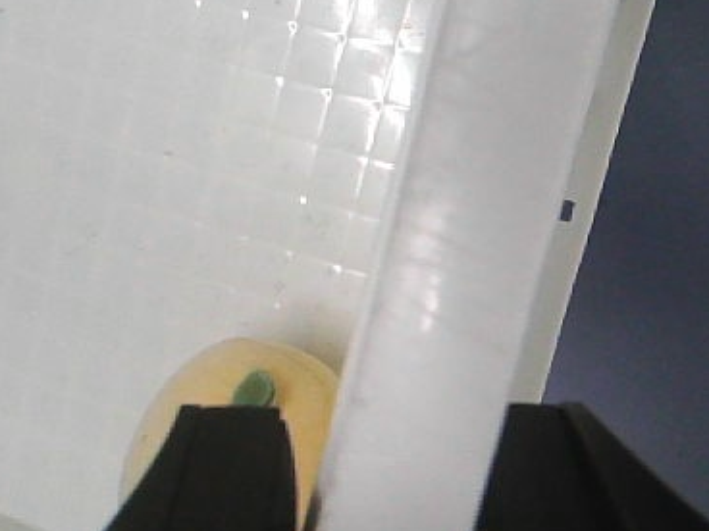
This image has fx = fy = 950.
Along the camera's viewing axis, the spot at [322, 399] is 28.8 cm out.
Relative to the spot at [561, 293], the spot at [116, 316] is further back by 12.5 cm.
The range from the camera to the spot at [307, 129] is 32.2 cm.
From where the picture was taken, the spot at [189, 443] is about 10.0 cm away.
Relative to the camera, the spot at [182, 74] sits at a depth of 33.4 cm.
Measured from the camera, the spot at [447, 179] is 8.2 cm away.
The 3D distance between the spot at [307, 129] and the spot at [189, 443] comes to 23.1 cm.
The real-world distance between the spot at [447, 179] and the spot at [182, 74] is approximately 26.7 cm.
